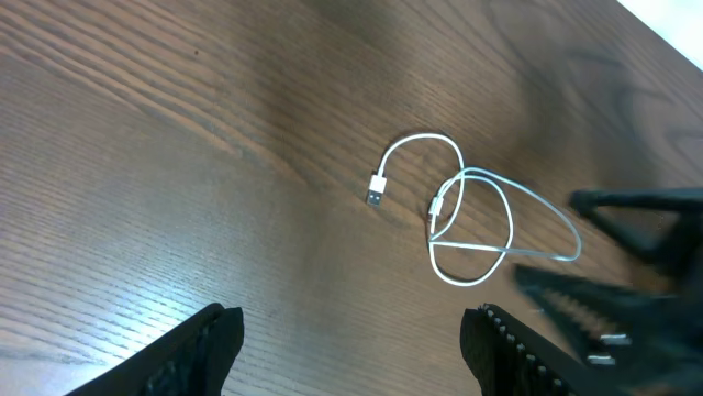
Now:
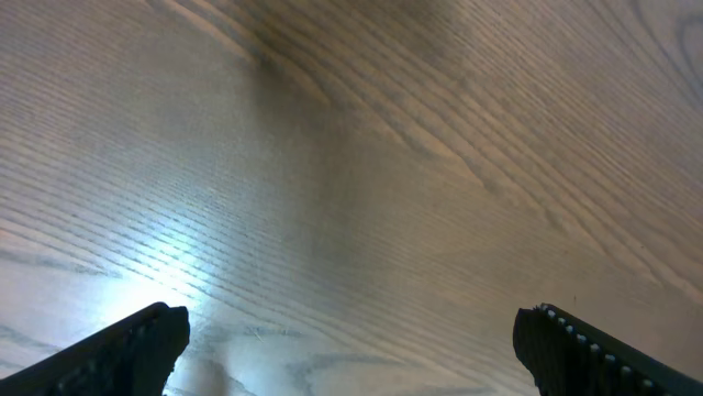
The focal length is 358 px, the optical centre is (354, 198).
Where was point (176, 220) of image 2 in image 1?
[163, 304]
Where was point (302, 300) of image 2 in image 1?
[288, 375]
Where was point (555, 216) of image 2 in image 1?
hidden
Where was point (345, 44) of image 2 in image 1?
[318, 132]
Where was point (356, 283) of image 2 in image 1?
[340, 353]
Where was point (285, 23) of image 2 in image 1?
[263, 118]
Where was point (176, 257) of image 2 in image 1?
hidden
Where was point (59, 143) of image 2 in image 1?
[54, 239]
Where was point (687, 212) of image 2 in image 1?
hidden
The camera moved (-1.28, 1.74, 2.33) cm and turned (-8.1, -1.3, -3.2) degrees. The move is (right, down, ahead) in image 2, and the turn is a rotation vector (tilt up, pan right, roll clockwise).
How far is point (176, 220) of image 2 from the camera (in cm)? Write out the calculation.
Same point in image 1: (163, 304)
Lens distortion: small
Corrected for the turn = (163, 304) rotated by (8.1, 1.3, 3.2) degrees = (175, 240)
Disparity in y = 240 - 220 = 20 px
Pixels from centre = 240 - 198 = 42 px
Depth = (focal length * move down - pixels from centre * move ahead) / disparity = (358 * 1.74 - 42 * 2.33) / 20 = (622.92 - 97.86) / 20 = 525.06 / 20 = 26.3 cm
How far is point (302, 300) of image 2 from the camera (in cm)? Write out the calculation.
Same point in image 1: (288, 375)
Lens distortion: small
Corrected for the turn = (288, 375) rotated by (8.1, 1.3, 3.2) degrees = (292, 312)
Disparity in y = 312 - 300 = 12 px
Pixels from centre = 312 - 198 = 114 px
Depth = (focal length * move down - pixels from centre * move ahead) / disparity = (358 * 1.74 - 114 * 2.33) / 12 = (622.92 - 265.62) / 12 = 357.3 / 12 = 29.8 cm
